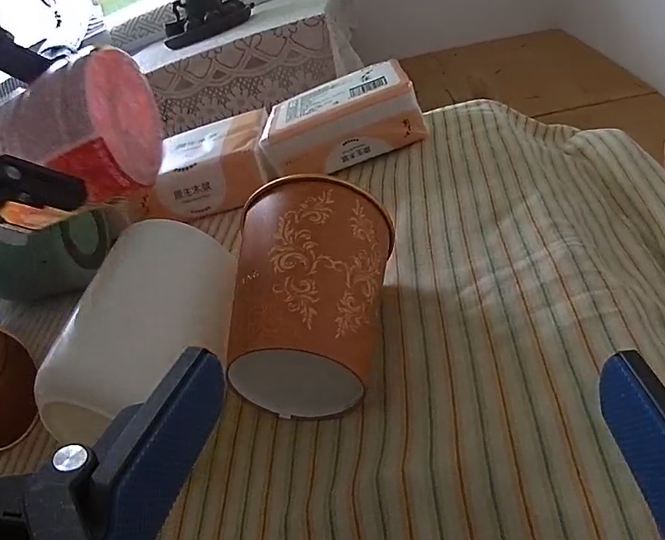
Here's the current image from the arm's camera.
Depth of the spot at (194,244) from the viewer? 0.219 m
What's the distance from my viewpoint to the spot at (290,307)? 0.180 m
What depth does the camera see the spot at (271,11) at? 1.204 m
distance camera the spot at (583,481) 0.139 m
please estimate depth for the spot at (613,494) 0.131 m
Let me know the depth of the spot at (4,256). 0.308 m
